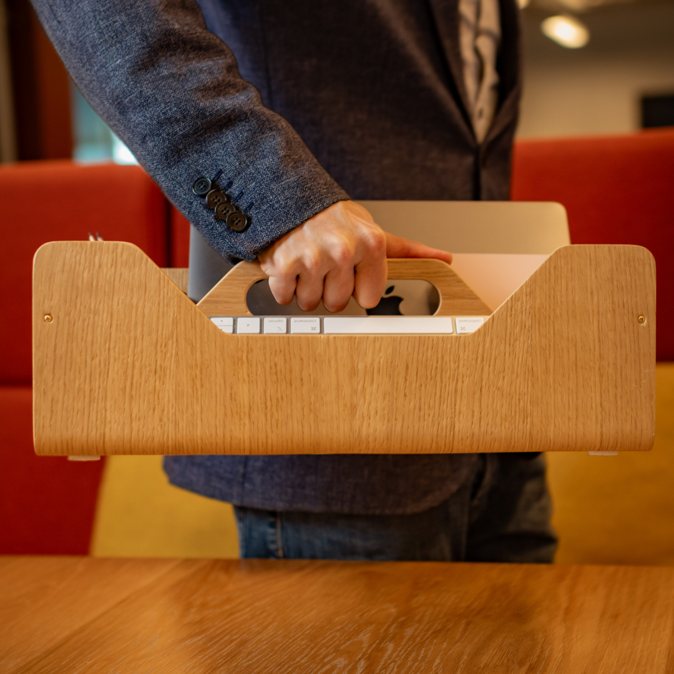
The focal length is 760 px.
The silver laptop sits 606mm from the camera.
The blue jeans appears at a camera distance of 803mm.
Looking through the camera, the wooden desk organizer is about 527mm away.
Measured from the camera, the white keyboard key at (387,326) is 539mm away.
